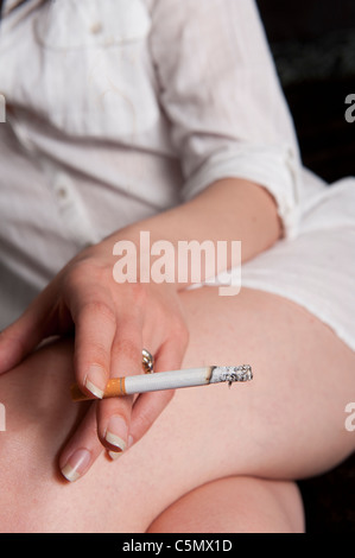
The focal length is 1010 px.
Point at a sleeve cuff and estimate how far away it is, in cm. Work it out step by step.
Pixel: (258, 172)
Edge pixels: (203, 163), (298, 189)
Apparent span = sqrt((298 - 203)^2 + (189 - 163)^2) = 98 px
Real span: about 5.5 cm
Depth = focal length * real span / apparent span = 1010 * 5.5 / 98 = 56.7 cm
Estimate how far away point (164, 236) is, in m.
0.482
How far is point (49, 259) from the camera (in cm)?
61.7
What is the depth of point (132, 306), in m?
0.405
